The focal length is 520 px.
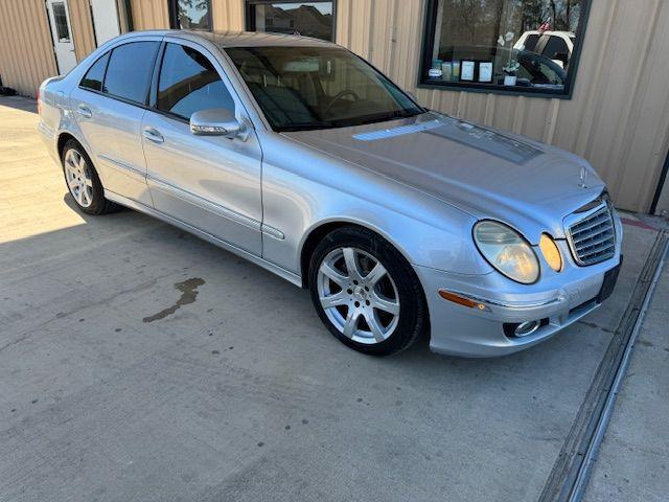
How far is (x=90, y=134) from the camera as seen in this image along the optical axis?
4.29 metres

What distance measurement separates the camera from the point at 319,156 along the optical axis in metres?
2.79

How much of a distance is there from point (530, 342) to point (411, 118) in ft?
6.09

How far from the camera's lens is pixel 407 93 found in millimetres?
4152

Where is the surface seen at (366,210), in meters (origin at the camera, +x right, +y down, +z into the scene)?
(0.16, -0.20, 2.57)

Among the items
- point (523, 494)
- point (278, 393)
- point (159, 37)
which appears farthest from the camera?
point (159, 37)

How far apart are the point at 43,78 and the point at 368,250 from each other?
12.2 m

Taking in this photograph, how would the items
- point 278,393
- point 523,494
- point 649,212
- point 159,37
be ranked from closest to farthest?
point 523,494
point 278,393
point 159,37
point 649,212

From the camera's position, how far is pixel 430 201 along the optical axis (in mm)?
2441

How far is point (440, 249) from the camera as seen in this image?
7.75ft

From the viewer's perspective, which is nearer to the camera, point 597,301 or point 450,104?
point 597,301

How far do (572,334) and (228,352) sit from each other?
2.05m

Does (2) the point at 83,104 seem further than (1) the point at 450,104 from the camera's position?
No

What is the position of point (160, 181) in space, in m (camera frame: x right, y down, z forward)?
(-1.25, -0.50, 3.73)

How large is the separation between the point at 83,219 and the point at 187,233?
1.08 meters

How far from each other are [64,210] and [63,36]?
309 inches

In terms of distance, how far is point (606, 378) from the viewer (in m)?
2.79

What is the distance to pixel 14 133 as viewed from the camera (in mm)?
8336

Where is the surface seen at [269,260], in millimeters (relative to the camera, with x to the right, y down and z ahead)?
(-404, 61, 3215)

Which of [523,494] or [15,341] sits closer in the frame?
[523,494]

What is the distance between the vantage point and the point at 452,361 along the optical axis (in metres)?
2.89

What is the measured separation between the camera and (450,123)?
12.0 feet

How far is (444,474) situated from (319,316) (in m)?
1.22
